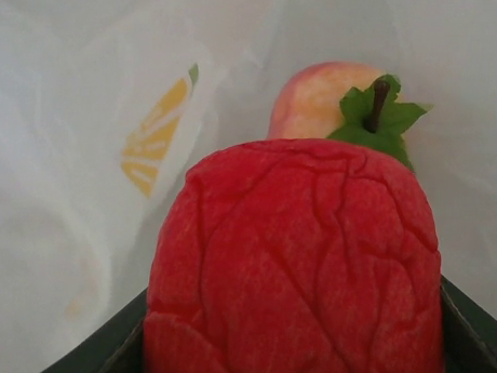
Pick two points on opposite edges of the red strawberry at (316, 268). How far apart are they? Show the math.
Real size: about 5.3 cm
Edges: (152, 268), (439, 268)
Size in the image = 439 - 152 = 287 px
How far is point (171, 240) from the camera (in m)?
0.077
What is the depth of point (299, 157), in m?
0.086
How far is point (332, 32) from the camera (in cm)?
23.5
